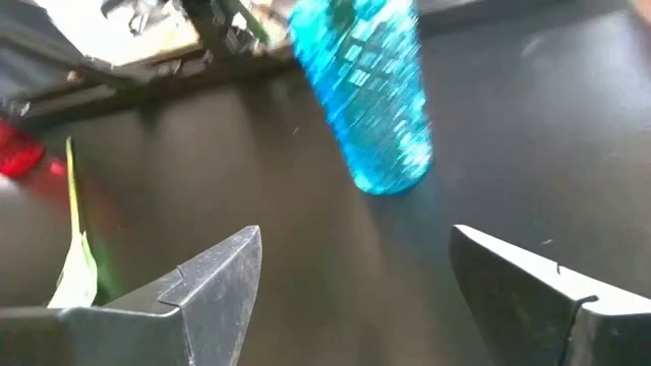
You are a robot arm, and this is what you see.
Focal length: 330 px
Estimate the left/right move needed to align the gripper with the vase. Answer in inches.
right by 0.3 in
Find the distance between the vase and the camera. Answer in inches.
about 6.4 in
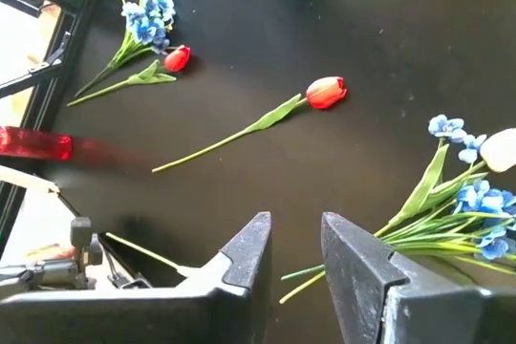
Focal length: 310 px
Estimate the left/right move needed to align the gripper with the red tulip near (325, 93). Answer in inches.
right by 2.0 in
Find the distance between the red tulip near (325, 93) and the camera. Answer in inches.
about 14.9 in
